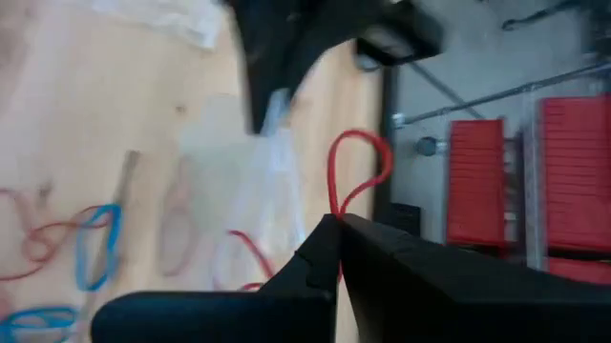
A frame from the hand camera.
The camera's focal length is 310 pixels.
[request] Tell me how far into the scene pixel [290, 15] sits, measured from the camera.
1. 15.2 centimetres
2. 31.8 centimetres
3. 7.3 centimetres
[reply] 1
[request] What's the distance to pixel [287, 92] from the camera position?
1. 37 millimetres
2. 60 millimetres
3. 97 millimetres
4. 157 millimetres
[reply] 4
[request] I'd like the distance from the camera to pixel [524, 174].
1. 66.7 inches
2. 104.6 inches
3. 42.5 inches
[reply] 3
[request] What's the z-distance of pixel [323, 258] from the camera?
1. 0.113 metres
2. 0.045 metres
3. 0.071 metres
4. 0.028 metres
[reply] 3
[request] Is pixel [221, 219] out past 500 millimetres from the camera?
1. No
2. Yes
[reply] 1
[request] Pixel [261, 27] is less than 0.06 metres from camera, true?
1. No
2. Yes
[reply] 1
